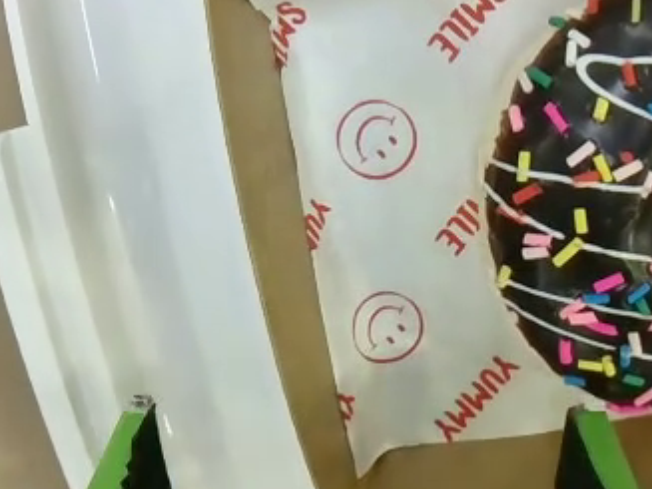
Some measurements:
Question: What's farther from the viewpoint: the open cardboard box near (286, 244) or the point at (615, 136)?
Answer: open cardboard box near (286, 244)

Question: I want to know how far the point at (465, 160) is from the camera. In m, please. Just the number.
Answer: 0.156

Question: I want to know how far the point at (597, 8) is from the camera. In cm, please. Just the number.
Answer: 12.1

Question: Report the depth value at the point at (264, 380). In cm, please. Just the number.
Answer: 17.1

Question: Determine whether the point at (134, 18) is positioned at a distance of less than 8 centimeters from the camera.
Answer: No

